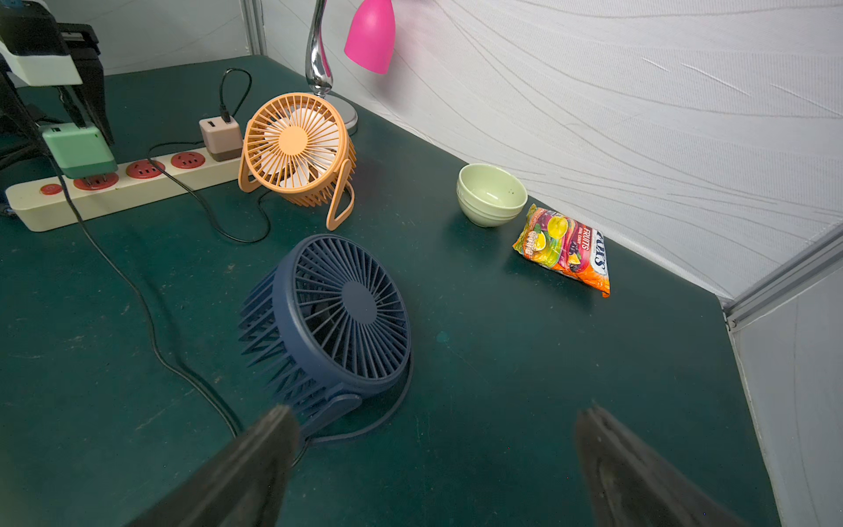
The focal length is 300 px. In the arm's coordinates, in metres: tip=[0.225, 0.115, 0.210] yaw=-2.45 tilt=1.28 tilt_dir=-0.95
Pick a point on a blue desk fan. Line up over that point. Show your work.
Blue desk fan: at (323, 315)
Spot straight below the gripper: (375, 525)
Gap right in the picture ≈ -0.064 m
Gap up in the picture ≈ 0.094 m
Picture right, in the arm's axes = (cos(yaw), sin(yaw)) = (cos(-2.45), sin(-2.45)) = (-0.770, -0.638)
Picture up, in the arm's axes = (-sin(yaw), cos(yaw)) = (0.638, -0.770)
Move = gap right · picture right + gap up · picture up = -0.064 · (-0.770, -0.638) + 0.094 · (0.638, -0.770) = (0.109, -0.032) m
New position = tip + move = (0.225, 0.115) + (0.109, -0.032) = (0.334, 0.083) m
Length of the move = √(0.109² + (-0.032)²) = 0.114 m
Lined up already (within 0.02 m)? 0.114 ≥ 0.02, so no
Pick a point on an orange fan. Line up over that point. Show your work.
Orange fan: at (300, 158)
Spot straight below the gripper: (375, 525)
Gap right in the picture ≈ -0.152 m
Gap up in the picture ≈ 0.321 m
Picture right, in the arm's axes = (cos(yaw), sin(yaw)) = (cos(-2.45), sin(-2.45)) = (-0.770, -0.638)
Picture up, in the arm's axes = (-sin(yaw), cos(yaw)) = (0.638, -0.770)
Move = gap right · picture right + gap up · picture up = -0.152 · (-0.770, -0.638) + 0.321 · (0.638, -0.770) = (0.322, -0.150) m
New position = tip + move = (0.225, 0.115) + (0.322, -0.150) = (0.547, -0.035) m
Length of the move = √(0.322² + (-0.150)²) = 0.355 m
Lined up already (within 0.02 m)? 0.355 ≥ 0.02, so no
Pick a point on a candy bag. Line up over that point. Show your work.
Candy bag: at (557, 242)
Spot straight below the gripper: (375, 525)
Gap right in the picture ≈ 0.232 m
Gap up in the picture ≈ 0.319 m
Picture right, in the arm's axes = (cos(yaw), sin(yaw)) = (cos(-2.45), sin(-2.45)) = (-0.770, -0.638)
Picture up, in the arm's axes = (-sin(yaw), cos(yaw)) = (0.638, -0.770)
Move = gap right · picture right + gap up · picture up = 0.232 · (-0.770, -0.638) + 0.319 · (0.638, -0.770) = (0.025, -0.394) m
New position = tip + move = (0.225, 0.115) + (0.025, -0.394) = (0.250, -0.279) m
Length of the move = √(0.025² + (-0.394)²) = 0.395 m
Lined up already (within 0.02 m)? 0.395 ≥ 0.02, so no
